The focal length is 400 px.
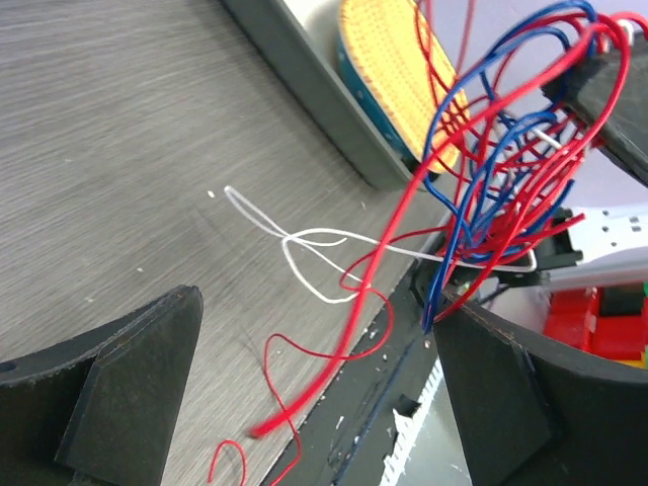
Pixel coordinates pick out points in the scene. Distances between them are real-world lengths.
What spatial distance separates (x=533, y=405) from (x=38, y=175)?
0.26 meters

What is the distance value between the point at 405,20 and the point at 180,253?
379 millimetres

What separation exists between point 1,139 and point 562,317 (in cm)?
84.2

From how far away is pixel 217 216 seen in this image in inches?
12.01

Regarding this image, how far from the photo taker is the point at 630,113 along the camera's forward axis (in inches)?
4.91

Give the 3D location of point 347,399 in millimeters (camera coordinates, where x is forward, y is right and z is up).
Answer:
(360, 21, -140)

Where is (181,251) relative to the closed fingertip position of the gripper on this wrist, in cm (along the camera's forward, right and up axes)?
(12.9, -9.7, 1.4)

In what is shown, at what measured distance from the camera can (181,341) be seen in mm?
128

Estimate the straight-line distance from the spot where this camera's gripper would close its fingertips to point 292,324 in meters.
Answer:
0.19

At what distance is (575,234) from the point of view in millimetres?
416

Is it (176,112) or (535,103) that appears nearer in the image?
(176,112)

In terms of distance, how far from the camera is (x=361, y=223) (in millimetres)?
430

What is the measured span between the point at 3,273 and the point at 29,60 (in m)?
0.13

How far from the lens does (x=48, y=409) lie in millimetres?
66

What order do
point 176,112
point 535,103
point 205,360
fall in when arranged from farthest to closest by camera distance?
point 535,103
point 176,112
point 205,360

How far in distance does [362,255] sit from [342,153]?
0.364 ft

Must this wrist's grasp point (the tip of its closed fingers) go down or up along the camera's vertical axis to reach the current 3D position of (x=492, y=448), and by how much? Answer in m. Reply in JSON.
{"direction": "down", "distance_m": 0.032}

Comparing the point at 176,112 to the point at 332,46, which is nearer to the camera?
the point at 176,112

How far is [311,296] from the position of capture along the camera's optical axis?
0.36 meters

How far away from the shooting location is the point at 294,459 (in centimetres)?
30.6

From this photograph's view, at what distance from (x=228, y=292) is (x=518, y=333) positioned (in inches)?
9.21

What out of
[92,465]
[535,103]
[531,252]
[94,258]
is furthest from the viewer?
[535,103]

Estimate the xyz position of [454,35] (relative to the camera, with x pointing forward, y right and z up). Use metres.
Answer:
(0.650, 0.213, 0.345)

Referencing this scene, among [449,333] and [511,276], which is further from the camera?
[511,276]

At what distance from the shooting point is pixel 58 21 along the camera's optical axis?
251 millimetres

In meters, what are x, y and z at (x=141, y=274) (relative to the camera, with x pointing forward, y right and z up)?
(0.255, -0.119, -0.019)

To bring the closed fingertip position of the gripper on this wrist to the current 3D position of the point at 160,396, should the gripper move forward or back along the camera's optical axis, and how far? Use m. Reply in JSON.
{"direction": "back", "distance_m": 0.038}
